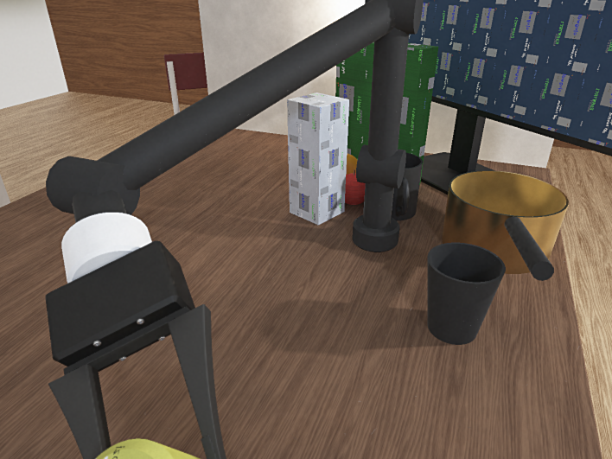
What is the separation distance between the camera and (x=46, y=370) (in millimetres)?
502

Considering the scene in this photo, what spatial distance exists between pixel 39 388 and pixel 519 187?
2.392 ft

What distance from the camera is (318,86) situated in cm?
128.3

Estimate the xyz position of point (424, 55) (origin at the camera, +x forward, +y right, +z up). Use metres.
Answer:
(0.791, 0.207, 0.302)

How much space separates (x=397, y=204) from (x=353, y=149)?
0.23m

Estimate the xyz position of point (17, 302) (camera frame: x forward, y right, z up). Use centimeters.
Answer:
(60.7, -38.0, -9.6)

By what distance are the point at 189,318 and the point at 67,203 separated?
191mm

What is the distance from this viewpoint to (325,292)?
622 millimetres

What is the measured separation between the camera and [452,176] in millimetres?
956

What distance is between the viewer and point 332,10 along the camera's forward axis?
117.8 cm

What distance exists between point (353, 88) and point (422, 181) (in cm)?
23.6

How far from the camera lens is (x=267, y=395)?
46.9cm

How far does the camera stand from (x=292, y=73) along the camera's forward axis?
1.650 feet

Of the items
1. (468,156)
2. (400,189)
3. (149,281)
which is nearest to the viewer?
(149,281)

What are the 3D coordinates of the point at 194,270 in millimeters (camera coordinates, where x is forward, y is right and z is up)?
(669, -164, -61)

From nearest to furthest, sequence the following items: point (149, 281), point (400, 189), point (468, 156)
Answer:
point (149, 281), point (400, 189), point (468, 156)

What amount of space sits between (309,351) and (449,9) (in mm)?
727

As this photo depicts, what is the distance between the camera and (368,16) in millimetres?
535

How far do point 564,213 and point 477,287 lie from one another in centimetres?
25.7

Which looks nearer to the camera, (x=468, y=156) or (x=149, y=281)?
(x=149, y=281)

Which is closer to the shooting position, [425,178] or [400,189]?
[400,189]

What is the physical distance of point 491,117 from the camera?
0.86 m
